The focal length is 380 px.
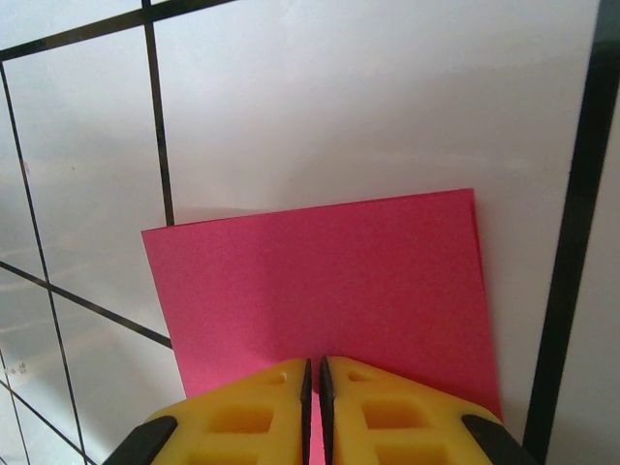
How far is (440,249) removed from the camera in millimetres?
69

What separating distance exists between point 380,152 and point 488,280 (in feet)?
0.099

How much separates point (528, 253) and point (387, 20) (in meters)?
0.046

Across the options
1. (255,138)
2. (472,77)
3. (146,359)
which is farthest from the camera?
(146,359)

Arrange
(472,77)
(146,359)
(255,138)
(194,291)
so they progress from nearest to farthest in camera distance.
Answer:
(472,77) < (255,138) < (194,291) < (146,359)

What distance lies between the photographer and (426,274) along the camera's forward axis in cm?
7.2

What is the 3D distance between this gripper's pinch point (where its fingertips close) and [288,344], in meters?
0.011

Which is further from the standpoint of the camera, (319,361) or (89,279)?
(89,279)

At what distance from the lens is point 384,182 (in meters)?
0.074

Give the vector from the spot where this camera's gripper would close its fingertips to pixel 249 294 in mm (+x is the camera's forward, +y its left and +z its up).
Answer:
(6, 18, 19)

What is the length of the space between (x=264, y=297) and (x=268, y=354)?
0.016 meters

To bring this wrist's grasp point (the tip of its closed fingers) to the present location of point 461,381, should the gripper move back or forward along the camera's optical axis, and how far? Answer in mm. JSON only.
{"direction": "back", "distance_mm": 20}

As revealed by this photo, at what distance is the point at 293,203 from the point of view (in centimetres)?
8.7

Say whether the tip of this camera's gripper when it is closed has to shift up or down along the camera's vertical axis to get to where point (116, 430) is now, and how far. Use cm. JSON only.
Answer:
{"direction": "down", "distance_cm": 5.6}

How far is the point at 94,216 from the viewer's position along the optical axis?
0.458ft

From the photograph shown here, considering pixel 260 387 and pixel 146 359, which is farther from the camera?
pixel 146 359

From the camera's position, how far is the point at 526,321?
6.5 centimetres

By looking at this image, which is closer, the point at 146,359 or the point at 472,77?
the point at 472,77

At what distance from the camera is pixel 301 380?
0.252ft

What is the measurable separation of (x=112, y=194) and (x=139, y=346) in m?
0.058

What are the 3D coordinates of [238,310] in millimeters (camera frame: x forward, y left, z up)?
(102, 19, -20)

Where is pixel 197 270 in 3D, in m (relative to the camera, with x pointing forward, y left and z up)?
(0.108, 0.032, -0.010)

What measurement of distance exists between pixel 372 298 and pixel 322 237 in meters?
0.017

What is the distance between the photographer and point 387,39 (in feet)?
0.220

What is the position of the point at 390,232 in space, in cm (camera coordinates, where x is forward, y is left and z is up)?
(7.3, -1.6, 0.1)

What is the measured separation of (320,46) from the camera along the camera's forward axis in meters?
0.074

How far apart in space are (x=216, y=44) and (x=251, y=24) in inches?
0.44
